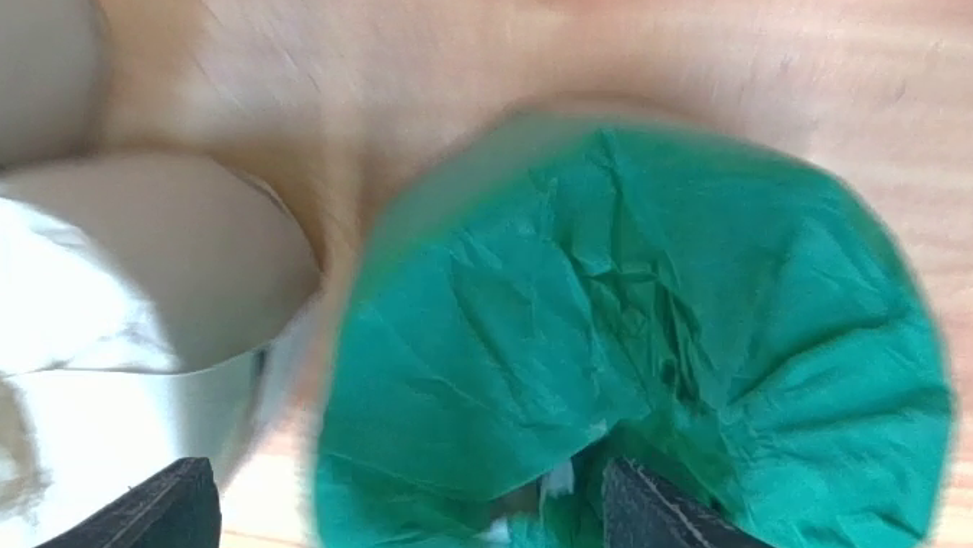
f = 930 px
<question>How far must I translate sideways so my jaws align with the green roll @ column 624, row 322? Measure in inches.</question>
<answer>1.4 in to the right</answer>
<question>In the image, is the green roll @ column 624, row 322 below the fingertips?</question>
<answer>no</answer>
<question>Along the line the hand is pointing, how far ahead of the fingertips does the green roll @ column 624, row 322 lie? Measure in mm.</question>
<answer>20 mm</answer>
